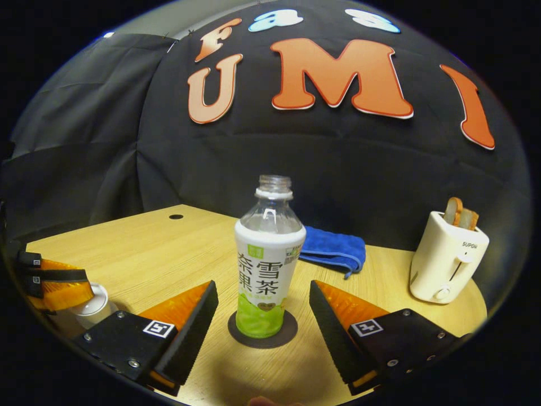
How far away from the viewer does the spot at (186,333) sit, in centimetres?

6.2

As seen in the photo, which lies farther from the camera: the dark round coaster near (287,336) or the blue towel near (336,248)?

blue towel

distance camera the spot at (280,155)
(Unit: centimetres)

42.6

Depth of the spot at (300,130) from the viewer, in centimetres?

38.0

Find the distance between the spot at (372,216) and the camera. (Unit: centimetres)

37.4

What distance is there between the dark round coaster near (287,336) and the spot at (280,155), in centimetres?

41.1

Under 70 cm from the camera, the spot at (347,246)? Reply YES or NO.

YES

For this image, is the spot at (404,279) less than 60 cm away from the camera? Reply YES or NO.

YES

